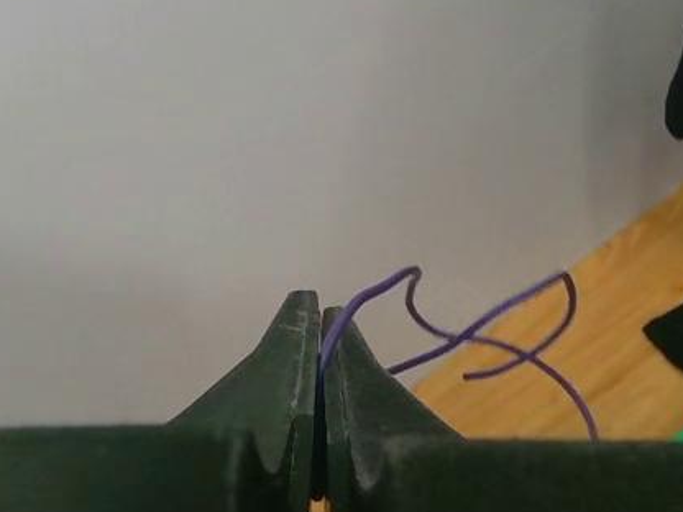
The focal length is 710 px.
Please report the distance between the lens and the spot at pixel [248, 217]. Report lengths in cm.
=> Approximately 50.5 centimeters.
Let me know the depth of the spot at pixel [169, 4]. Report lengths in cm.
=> Approximately 40.2 centimeters.
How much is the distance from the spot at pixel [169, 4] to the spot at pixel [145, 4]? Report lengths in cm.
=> Approximately 1.4 centimeters.
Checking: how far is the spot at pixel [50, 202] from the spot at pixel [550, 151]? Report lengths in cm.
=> Approximately 39.6 centimeters.
